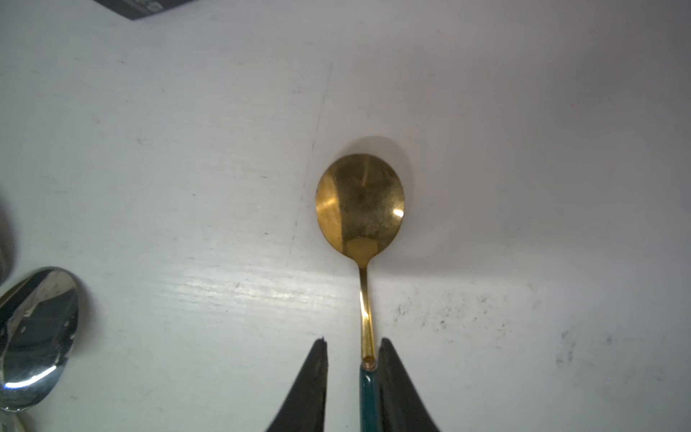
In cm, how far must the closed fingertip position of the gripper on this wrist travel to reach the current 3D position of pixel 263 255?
5.8

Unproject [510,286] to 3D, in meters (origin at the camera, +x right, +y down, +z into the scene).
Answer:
(0.087, 0.035, 0.127)

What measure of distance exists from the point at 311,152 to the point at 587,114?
12.5 centimetres

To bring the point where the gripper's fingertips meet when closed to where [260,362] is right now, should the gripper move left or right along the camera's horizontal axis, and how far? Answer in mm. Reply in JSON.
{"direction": "left", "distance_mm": 48}

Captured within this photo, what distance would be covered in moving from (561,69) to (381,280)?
0.392 feet

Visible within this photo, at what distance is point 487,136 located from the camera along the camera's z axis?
11.0cm

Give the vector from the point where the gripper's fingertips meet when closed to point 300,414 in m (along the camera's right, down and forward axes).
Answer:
(-0.012, -0.004, -0.034)

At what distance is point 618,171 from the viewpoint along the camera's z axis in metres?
0.12

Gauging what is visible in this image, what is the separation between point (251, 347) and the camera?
0.13m

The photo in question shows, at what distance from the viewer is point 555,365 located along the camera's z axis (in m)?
0.14

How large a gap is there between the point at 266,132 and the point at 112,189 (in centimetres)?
7.6

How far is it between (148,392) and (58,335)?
2.07 inches

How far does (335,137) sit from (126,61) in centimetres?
9.0

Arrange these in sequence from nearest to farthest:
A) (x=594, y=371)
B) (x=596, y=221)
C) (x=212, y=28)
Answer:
(x=212, y=28)
(x=596, y=221)
(x=594, y=371)

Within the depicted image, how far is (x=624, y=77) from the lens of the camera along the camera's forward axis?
106 mm

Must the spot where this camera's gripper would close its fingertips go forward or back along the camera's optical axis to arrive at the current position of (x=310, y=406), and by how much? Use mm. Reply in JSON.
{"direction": "back", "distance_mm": 31}

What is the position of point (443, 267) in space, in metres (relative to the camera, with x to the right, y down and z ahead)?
(0.051, 0.025, 0.124)

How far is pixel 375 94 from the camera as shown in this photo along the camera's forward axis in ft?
0.34

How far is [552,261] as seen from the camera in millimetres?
125

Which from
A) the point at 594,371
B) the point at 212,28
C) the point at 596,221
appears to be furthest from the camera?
the point at 594,371

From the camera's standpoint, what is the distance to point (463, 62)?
0.10m

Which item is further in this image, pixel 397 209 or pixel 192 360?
pixel 192 360

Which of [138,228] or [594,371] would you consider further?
[594,371]

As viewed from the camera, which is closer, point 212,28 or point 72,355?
point 212,28

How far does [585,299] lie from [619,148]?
7.3 centimetres

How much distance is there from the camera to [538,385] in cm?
14.2

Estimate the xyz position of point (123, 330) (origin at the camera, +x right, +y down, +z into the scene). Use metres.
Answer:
(-0.118, 0.057, 0.128)
